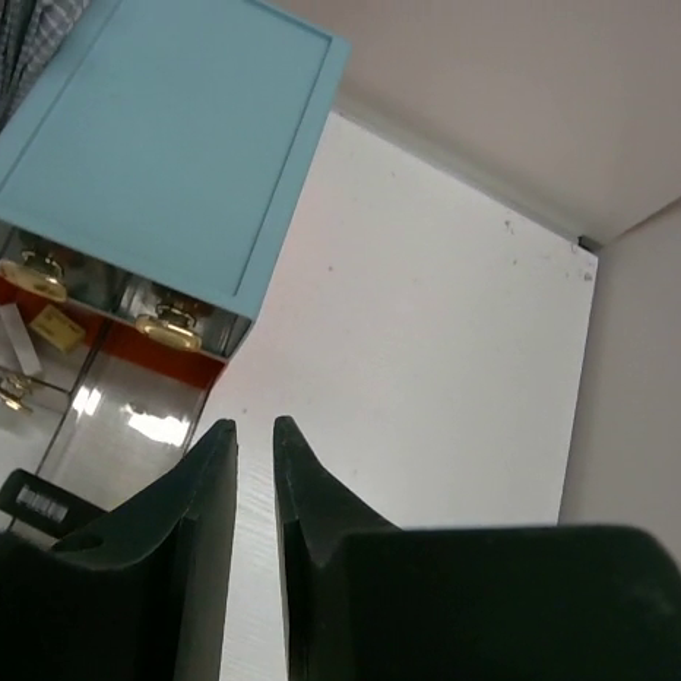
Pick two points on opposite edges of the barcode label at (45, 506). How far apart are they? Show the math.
True size ≈ 2.9 cm
Opposite edges: (18, 493), (64, 516)
Apparent size = √((64 − 18)² + (516 − 493)²) = 51 px
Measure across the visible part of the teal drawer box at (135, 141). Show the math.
True size ≈ 16.0 cm
Opposite edges: (26, 99), (296, 205)
Apparent size = √((296 − 26)² + (205 − 99)²) = 290 px
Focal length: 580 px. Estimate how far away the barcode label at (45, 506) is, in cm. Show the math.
Depth = focal length × true size / apparent size = 580 × 2.9 / 51 = 33.0 cm
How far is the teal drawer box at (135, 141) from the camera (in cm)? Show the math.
Depth = focal length × true size / apparent size = 580 × 16.0 / 290 = 32.0 cm
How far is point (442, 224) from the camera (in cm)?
56.8
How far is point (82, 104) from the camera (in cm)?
32.6
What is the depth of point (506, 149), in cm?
57.9
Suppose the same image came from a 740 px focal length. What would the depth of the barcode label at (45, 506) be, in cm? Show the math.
Depth = focal length × true size / apparent size = 740 × 2.9 / 51 = 42.1 cm
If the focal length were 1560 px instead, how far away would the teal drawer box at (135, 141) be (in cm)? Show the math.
Depth = focal length × true size / apparent size = 1560 × 16.0 / 290 = 86.1 cm
